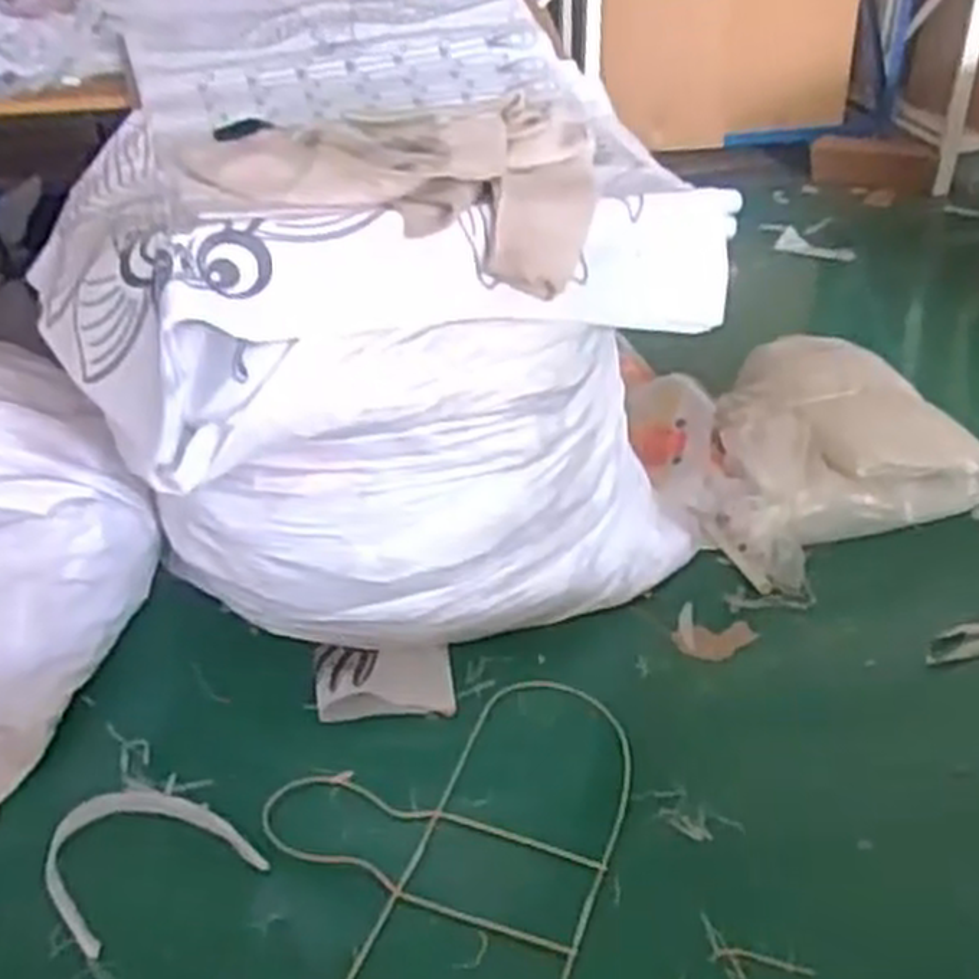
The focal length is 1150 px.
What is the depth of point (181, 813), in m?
1.592
